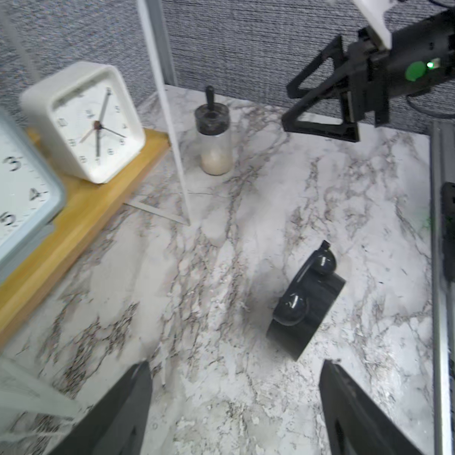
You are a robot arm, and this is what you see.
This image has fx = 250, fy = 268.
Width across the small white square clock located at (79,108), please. Close to 92 millimeters.
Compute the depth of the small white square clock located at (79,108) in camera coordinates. I'd estimate 225 millimeters.
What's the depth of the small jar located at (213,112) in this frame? 435 millimeters, roughly.
